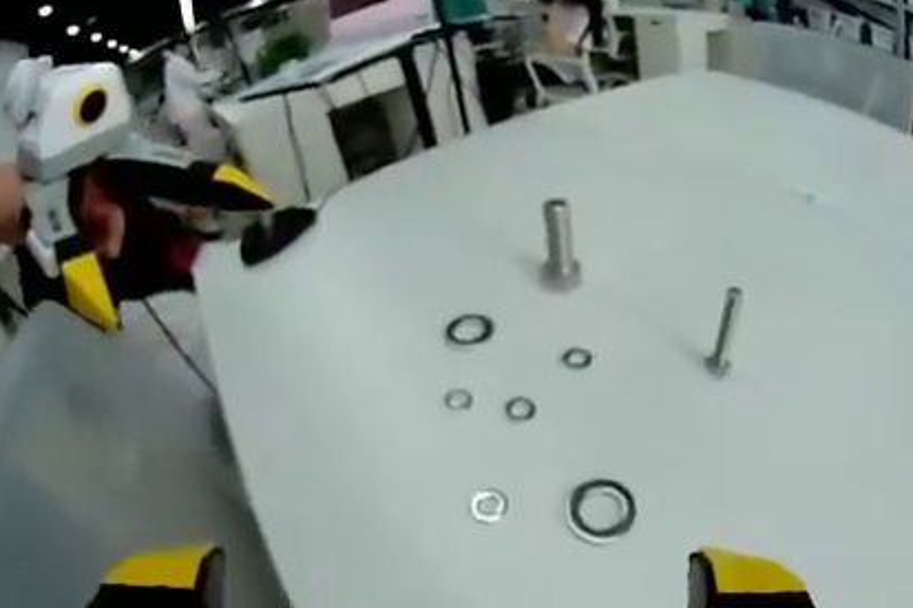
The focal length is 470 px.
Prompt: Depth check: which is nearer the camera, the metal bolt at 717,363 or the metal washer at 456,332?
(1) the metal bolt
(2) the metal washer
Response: 1

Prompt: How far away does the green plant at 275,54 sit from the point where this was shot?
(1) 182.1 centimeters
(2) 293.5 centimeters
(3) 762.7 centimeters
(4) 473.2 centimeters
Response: 2

